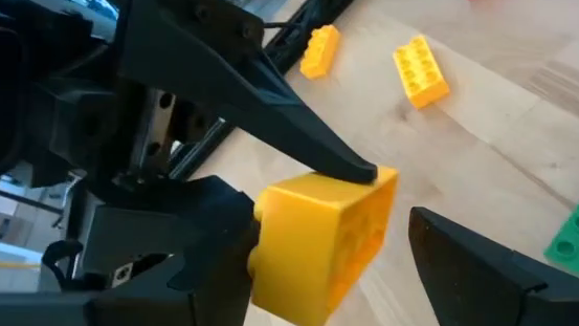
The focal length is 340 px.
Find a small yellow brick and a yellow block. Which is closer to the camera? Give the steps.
Small yellow brick: pixel (323, 45), depth ≈ 41.8 cm
Yellow block: pixel (323, 214), depth ≈ 7.7 cm
Depths: 7.7 < 41.8
Closer: yellow block
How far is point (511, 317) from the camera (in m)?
0.06
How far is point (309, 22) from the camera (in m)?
0.46
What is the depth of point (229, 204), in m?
0.13
